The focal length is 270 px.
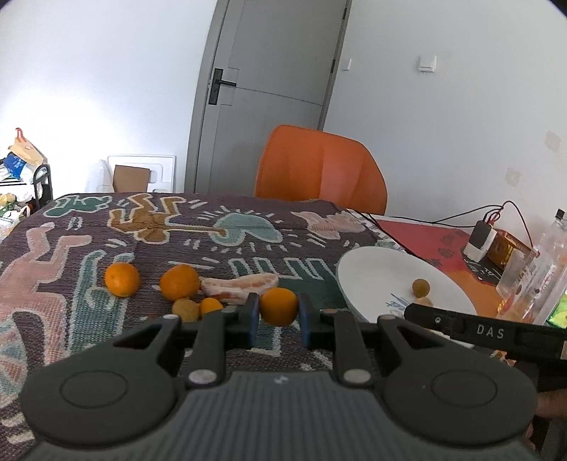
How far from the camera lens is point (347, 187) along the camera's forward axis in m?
0.87

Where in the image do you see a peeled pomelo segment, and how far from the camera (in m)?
(241, 285), 0.271 m

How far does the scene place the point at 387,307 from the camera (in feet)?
0.99

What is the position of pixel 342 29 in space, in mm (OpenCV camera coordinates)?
(428, -1432, 1372)

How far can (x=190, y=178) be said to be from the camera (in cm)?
161.2

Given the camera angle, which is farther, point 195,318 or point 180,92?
point 180,92

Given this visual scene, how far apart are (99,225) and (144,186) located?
1317 mm

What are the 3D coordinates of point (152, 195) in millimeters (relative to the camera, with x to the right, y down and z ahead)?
(-243, -78, 456)

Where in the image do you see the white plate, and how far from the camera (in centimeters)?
[376,269], 35.4 centimeters

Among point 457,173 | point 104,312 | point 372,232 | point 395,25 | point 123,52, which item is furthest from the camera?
point 123,52

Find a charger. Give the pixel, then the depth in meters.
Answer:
(480, 241), 0.537 meters

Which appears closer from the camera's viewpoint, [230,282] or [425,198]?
[230,282]

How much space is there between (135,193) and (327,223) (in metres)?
0.38

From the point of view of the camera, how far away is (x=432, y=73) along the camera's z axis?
83.4 centimetres

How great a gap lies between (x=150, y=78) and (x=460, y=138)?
162.0 centimetres

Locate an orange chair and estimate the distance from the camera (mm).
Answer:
[319,166], 844 mm

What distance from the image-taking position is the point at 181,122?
1422 millimetres

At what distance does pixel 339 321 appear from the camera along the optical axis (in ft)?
0.31

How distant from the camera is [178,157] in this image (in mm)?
1524

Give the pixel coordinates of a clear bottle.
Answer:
[542, 262]

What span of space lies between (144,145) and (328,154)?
3.897ft

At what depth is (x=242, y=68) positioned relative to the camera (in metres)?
1.37
